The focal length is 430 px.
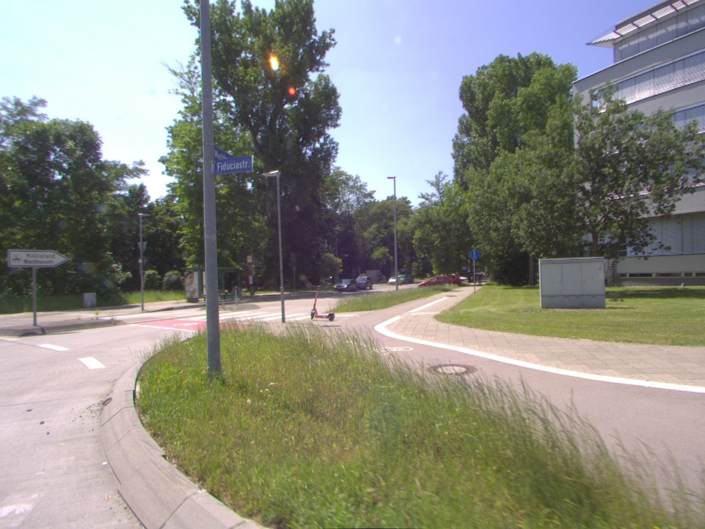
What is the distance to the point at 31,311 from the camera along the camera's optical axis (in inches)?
949

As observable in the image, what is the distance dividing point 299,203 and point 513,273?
2493 cm

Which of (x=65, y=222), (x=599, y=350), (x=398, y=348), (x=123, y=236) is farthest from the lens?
(x=123, y=236)

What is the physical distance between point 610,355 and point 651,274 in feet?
94.8

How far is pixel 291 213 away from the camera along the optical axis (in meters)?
48.3

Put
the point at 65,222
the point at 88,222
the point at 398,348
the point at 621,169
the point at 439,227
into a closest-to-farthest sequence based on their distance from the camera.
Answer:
the point at 398,348 < the point at 621,169 < the point at 65,222 < the point at 88,222 < the point at 439,227

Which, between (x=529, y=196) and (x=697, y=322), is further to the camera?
(x=529, y=196)

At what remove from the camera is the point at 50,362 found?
846 centimetres

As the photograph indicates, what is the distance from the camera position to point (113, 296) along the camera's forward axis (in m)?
28.7

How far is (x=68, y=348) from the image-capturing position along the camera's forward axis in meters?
9.99

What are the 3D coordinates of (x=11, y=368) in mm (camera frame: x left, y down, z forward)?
(6011, 1773, 7857)

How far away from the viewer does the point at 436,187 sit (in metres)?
57.7

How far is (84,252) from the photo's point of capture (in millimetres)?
31661

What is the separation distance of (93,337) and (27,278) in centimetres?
2190

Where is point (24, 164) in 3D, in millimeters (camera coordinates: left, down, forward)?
(20976, -6112, 28690)

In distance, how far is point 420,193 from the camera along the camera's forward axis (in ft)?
192

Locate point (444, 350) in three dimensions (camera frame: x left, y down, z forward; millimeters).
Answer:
(-1776, 1592, 8207)

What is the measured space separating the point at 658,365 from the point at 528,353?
1935 mm

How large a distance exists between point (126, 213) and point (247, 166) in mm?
51288

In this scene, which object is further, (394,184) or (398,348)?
(394,184)

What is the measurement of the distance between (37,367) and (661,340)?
11422 mm

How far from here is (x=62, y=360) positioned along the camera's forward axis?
8.50m

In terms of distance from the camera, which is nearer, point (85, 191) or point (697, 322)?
point (697, 322)
